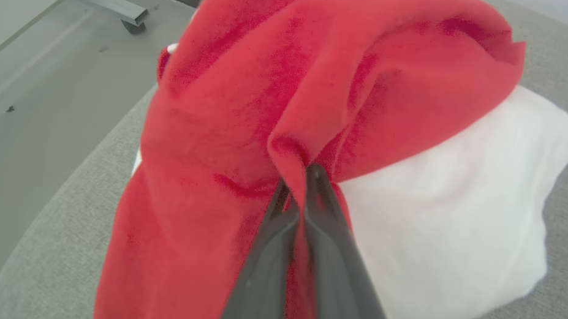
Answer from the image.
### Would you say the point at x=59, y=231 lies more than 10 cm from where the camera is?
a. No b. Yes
b. Yes

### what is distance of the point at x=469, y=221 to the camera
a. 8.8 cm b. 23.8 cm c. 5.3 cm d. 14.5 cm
a. 8.8 cm

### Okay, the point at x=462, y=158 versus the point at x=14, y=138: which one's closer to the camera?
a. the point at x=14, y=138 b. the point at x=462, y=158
b. the point at x=462, y=158

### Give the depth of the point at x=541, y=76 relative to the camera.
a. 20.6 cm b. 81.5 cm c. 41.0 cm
a. 20.6 cm

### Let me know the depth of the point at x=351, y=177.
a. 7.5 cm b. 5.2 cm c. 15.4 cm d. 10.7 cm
d. 10.7 cm

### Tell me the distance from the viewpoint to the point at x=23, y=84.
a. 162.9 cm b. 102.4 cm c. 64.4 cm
c. 64.4 cm

